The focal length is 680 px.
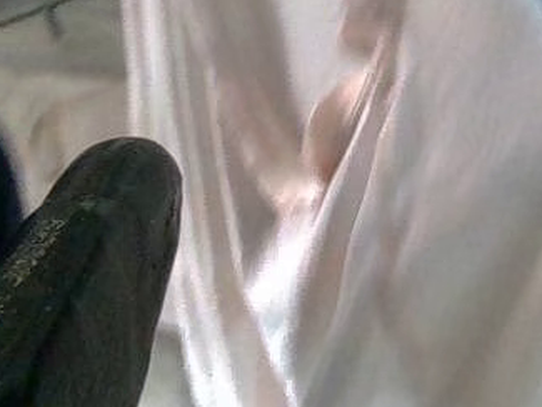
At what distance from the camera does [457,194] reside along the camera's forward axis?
8.01 inches

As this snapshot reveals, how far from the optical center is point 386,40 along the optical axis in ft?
0.653

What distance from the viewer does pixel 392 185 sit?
0.712ft

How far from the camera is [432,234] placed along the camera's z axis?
217 millimetres

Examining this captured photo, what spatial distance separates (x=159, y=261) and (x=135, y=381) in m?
0.015

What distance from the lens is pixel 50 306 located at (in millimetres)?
67

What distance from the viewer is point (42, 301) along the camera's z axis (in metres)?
0.067

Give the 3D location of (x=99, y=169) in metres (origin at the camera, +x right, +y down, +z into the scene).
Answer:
(-0.022, -0.005, 0.089)

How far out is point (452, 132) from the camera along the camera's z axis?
0.195 metres

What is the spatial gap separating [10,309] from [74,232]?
0.035ft

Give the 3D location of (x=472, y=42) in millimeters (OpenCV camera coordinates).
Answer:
(55, -44, 178)

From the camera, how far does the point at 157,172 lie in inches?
3.75

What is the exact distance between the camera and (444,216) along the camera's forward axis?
21.1 cm

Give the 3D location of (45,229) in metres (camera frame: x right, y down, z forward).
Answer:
(-0.024, 0.003, 0.077)
